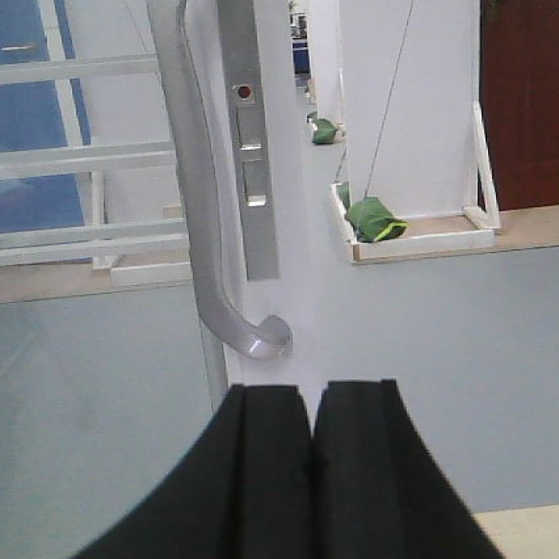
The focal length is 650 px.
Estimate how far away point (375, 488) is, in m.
0.086
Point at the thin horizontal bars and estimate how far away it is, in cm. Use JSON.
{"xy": [30, 160], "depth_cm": 50.4}
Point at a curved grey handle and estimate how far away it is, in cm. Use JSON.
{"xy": [197, 173], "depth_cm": 44.6}
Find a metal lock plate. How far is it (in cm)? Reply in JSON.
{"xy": [247, 121], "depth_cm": 49.0}
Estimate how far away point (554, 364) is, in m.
1.991
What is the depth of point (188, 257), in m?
0.518
